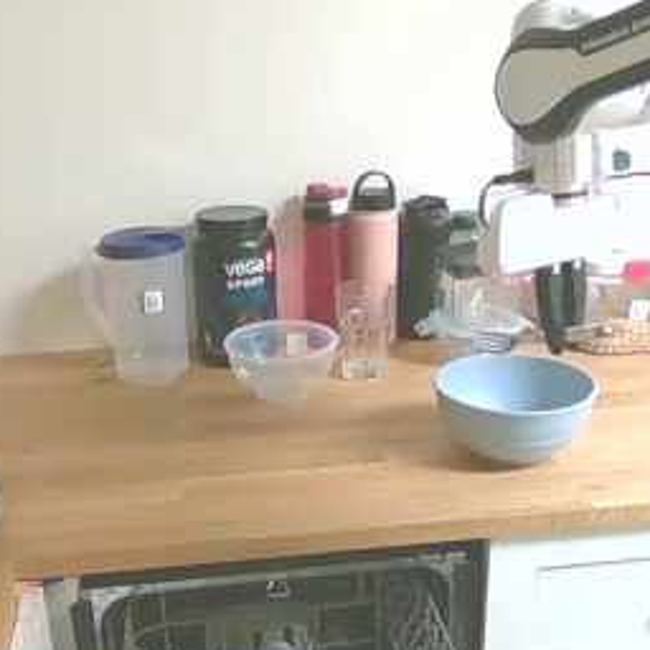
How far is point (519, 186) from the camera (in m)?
1.010
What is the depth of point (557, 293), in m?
1.049
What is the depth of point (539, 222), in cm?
101.5
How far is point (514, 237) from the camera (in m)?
1.000
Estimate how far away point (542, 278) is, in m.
1.052
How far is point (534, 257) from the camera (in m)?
1.017
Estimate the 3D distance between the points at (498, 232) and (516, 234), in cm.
2.3
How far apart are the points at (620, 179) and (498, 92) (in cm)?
22.2
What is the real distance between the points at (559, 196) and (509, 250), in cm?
7.8
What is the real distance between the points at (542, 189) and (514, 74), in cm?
16.7
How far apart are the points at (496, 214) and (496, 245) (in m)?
0.030
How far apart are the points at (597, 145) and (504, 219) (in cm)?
12.2
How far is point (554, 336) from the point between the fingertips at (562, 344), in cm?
1.6
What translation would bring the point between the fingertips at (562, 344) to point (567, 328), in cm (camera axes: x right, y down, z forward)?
0.3, -1.6, -0.8
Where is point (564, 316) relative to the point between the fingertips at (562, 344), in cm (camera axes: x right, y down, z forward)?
-0.4, -2.8, -2.0
